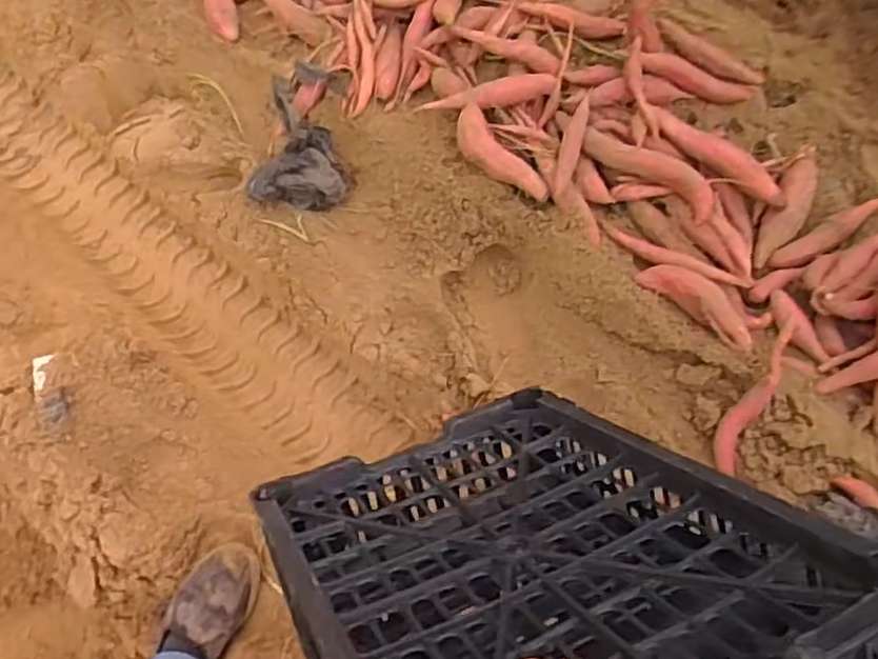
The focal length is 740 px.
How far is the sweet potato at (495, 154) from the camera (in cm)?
132.0
